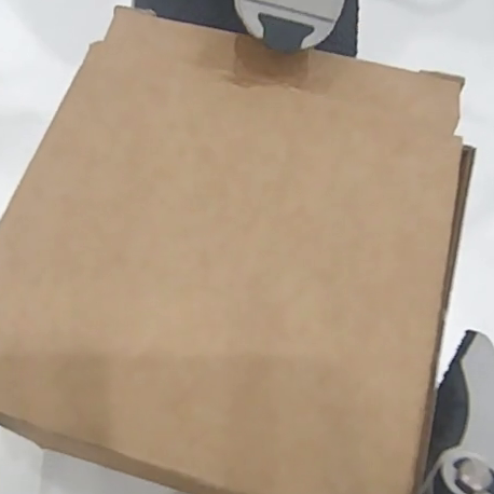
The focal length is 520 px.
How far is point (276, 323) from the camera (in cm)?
8.7
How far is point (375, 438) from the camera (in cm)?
8.1
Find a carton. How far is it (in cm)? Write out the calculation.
Pixel: (228, 273)
Opposite edges: (0, 221), (443, 315)
Span in the image = sqrt((443 - 0)^2 + (315 - 221)^2) = 453 px
Real span ≈ 8.2 cm
Depth = focal length * real span / span in the image = 520 * 8.2 / 453 = 9.4 cm
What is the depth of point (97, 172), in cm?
10.1
